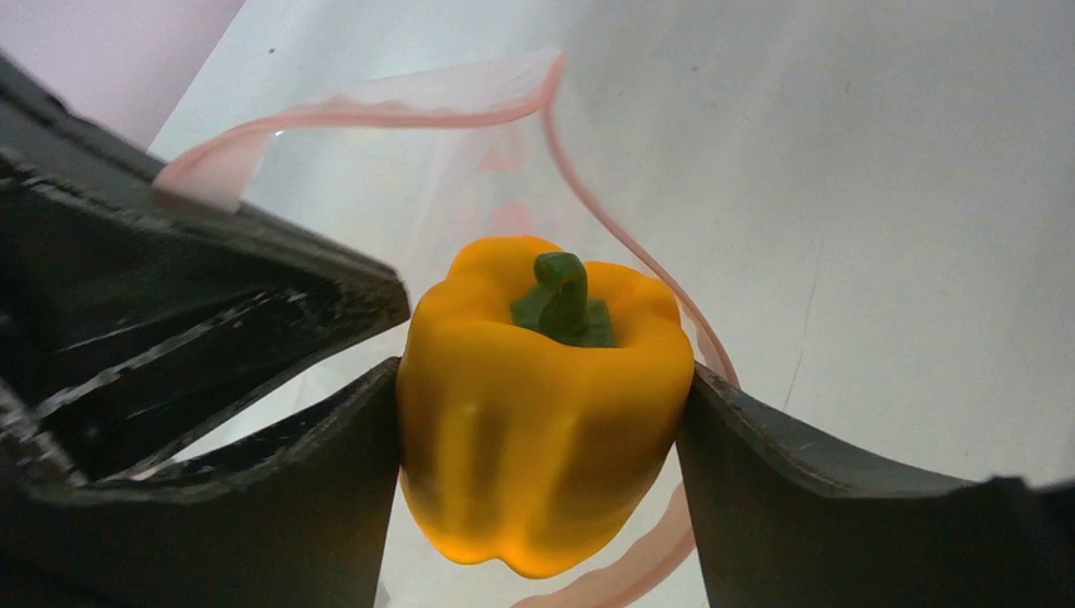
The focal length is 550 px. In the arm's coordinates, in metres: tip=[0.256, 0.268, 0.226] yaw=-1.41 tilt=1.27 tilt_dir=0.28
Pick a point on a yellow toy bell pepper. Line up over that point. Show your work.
Yellow toy bell pepper: pixel (547, 367)
Going straight down, the gripper lands at: (540, 369)
Gap right in the image ~ 0.015 m
Gap up in the image ~ -0.011 m
Image right, in the arm's axes = (cos(yaw), sin(yaw)) = (cos(-1.41), sin(-1.41)) = (0.160, -0.987)
Image up, in the arm's axes = (-sin(yaw), cos(yaw)) = (0.987, 0.160)
Move = gap right * image right + gap up * image up = 0.015 * (0.160, -0.987) + (-0.011) * (0.987, 0.160) = (-0.008, -0.017) m
New position = tip + move = (0.256, 0.268) + (-0.008, -0.017) = (0.248, 0.251) m
Distance to move = sqrt((-0.008)**2 + (-0.017)**2) = 0.019 m
Lined up before the move (within 0.02 m)? 0.019 < 0.02, so yes
